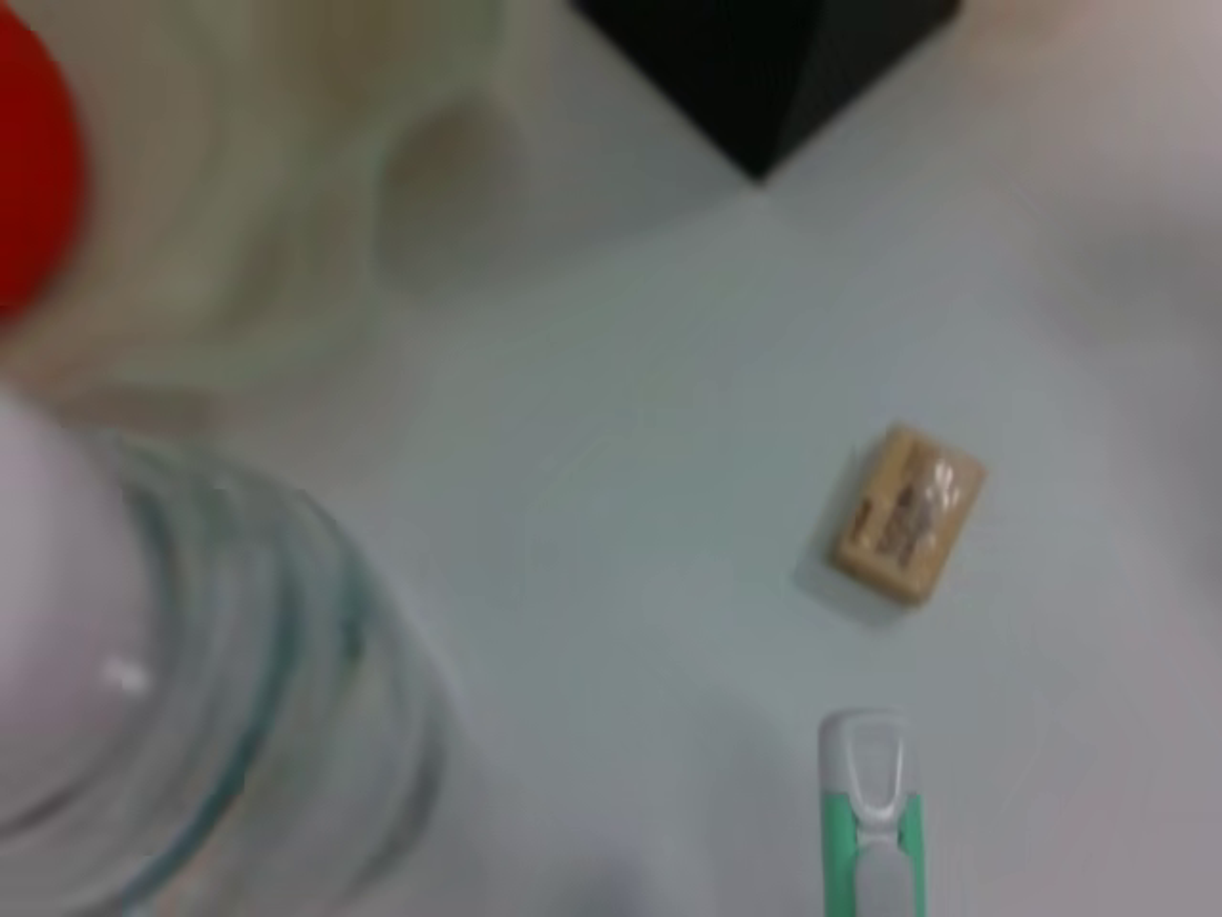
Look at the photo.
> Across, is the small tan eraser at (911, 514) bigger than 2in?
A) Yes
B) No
B)
